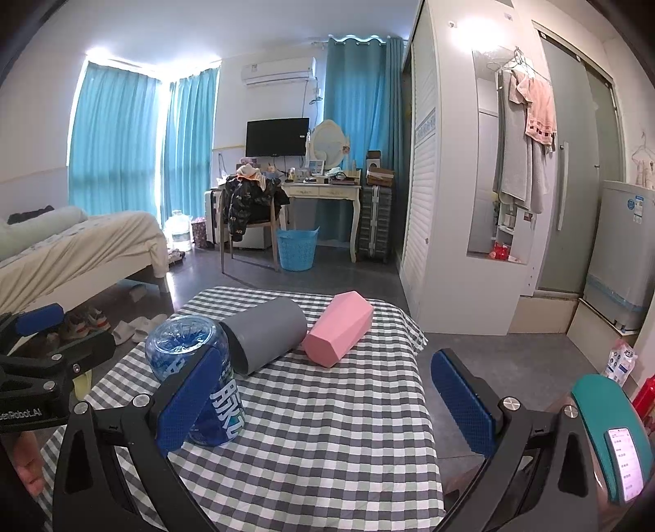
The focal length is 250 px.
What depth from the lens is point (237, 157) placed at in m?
2.64

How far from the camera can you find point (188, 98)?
8.270 feet

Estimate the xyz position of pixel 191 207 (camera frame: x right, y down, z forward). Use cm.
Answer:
(-187.9, -93.0, 305.3)

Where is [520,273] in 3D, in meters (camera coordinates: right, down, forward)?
(1.019, -0.002, 1.047)

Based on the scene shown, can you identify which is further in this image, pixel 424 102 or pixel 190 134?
pixel 190 134

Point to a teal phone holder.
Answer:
(598, 406)

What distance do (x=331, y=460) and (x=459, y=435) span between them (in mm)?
756

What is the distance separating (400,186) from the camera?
2250 millimetres

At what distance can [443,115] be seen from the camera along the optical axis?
874 mm

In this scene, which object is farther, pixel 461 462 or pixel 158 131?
pixel 158 131

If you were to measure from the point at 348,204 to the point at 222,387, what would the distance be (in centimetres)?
244.2

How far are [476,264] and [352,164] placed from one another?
1.74 meters

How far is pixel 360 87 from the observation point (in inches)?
84.13

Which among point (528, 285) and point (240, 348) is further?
point (528, 285)

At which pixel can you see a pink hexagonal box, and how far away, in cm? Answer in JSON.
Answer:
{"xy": [339, 327], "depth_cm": 29.7}

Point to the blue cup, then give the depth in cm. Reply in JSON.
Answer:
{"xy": [184, 339], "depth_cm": 16.3}

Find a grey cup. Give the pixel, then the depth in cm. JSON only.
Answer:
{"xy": [266, 332], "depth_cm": 27.2}

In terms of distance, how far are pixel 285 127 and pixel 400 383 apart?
2752 millimetres

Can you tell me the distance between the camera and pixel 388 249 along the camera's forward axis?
7.653 ft

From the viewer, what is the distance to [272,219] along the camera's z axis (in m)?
1.86

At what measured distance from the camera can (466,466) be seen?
0.52 metres
